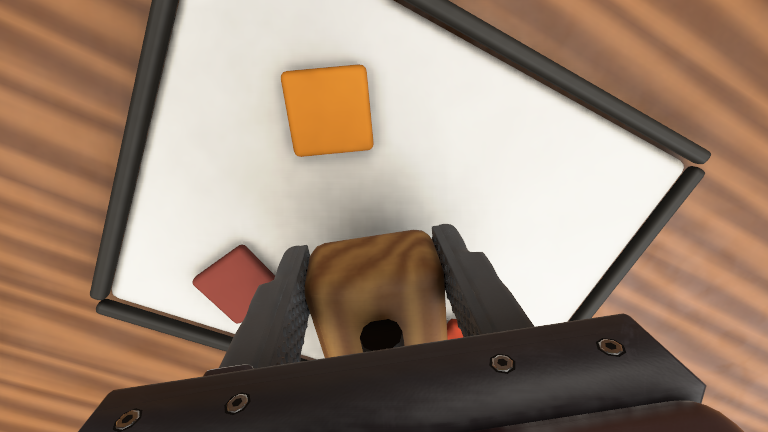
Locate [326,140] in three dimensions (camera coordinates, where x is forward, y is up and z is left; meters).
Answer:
(0.164, 0.035, 0.027)

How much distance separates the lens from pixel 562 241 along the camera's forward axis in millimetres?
200

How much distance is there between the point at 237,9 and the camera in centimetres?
14.9

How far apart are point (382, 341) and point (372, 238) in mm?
43

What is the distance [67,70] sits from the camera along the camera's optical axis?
164mm

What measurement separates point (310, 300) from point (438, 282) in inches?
1.90

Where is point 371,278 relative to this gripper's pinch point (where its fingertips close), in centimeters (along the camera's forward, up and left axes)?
(-3.2, -0.6, -0.1)

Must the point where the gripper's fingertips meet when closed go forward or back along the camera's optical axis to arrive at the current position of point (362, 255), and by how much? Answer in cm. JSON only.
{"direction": "back", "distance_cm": 2.2}

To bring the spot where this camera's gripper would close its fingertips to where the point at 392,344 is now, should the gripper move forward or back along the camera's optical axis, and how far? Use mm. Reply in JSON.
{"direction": "back", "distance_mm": 36}

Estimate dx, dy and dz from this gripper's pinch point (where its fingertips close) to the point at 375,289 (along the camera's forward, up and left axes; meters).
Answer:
(-0.033, -0.010, -0.002)

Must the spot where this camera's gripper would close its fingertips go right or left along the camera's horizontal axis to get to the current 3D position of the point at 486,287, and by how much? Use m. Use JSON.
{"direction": "right", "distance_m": 0.037}

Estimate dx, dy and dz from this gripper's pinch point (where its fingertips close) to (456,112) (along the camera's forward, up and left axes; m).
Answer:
(0.007, 0.067, -0.040)

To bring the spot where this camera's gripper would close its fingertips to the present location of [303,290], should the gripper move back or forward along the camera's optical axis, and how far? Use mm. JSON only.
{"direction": "back", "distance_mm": 25}

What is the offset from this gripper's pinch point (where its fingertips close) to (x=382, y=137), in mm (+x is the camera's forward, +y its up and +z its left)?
(10, 56, -4)

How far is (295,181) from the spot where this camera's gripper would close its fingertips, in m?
0.06

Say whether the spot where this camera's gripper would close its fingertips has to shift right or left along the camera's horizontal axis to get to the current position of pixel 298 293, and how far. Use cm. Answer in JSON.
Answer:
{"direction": "left", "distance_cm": 2.6}

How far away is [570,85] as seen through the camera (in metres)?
0.17

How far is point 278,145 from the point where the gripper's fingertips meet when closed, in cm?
6.9

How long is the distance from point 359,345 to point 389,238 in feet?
0.15

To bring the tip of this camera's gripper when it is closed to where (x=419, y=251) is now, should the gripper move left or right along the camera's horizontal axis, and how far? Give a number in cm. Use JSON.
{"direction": "right", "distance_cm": 1.9}
